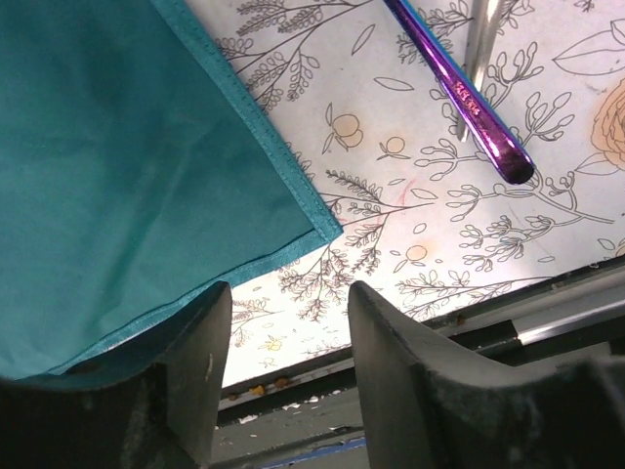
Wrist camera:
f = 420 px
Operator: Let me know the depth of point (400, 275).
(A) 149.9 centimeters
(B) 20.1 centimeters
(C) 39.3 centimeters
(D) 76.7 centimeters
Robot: B
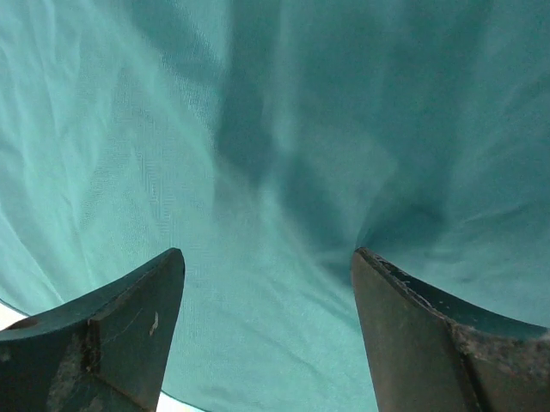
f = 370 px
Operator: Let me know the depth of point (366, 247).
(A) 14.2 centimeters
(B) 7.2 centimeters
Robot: A
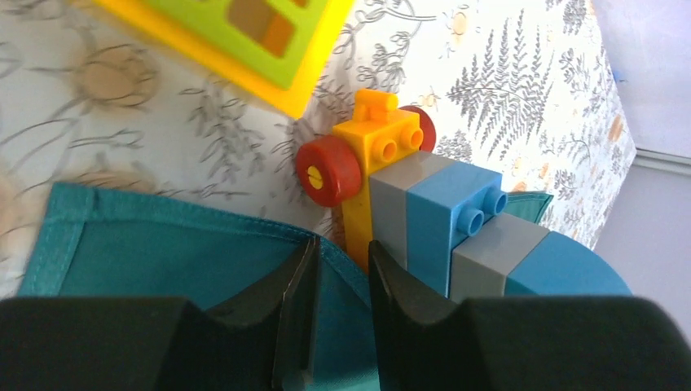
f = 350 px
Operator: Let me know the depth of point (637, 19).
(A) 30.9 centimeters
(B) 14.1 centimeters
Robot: A
